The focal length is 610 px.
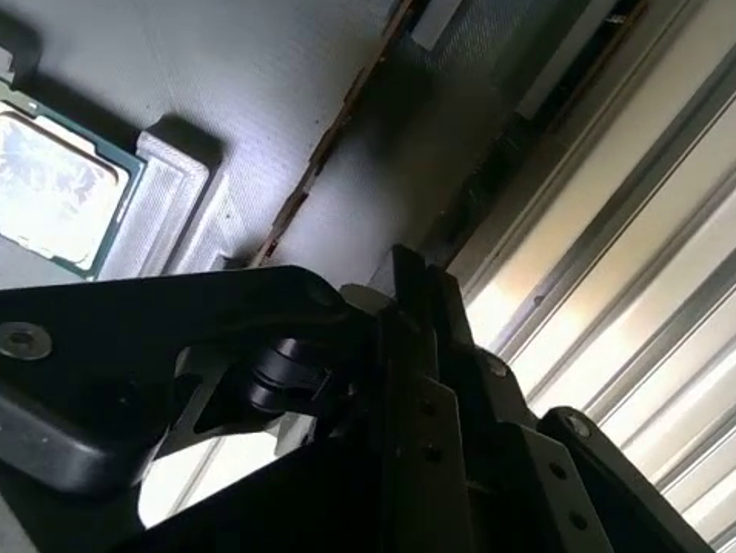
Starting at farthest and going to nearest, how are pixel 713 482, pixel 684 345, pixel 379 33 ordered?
1. pixel 713 482
2. pixel 684 345
3. pixel 379 33

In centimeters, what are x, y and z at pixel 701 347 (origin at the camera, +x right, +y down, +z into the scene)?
(10.3, 2.2, 18.3)

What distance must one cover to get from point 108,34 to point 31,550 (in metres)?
0.120

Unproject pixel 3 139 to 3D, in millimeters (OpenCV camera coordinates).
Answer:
(-84, -31, 143)

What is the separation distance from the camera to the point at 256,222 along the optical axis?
0.531ft

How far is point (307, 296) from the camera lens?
108 millimetres

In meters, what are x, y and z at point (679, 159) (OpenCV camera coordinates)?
(0.082, -0.031, 0.159)

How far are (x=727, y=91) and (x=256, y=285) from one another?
0.423 ft

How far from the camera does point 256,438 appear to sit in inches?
7.90

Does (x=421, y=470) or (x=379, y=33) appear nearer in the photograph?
(x=421, y=470)

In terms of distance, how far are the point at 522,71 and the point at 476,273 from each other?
0.055m

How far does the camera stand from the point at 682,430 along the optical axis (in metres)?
0.196

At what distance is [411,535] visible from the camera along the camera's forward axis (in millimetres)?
64

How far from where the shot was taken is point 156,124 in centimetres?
15.0

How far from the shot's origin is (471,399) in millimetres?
106

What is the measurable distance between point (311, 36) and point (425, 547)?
0.117 m

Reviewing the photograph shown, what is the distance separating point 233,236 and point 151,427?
96 mm

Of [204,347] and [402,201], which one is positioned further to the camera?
[402,201]

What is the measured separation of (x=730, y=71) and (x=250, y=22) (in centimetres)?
11.7

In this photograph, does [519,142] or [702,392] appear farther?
[702,392]

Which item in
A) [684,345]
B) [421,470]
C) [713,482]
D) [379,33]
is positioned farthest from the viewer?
[713,482]

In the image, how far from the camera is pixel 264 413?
0.106m

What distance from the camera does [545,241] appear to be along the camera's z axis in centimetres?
17.0
